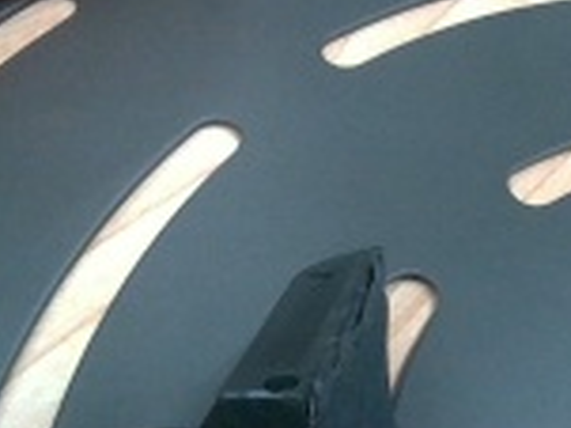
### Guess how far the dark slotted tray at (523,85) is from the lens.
~13.8 centimetres

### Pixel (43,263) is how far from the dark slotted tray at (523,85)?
~7.9 centimetres

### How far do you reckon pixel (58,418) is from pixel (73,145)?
~4.4 centimetres

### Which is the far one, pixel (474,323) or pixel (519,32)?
Pixel (519,32)

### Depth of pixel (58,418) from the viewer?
~10.9 centimetres

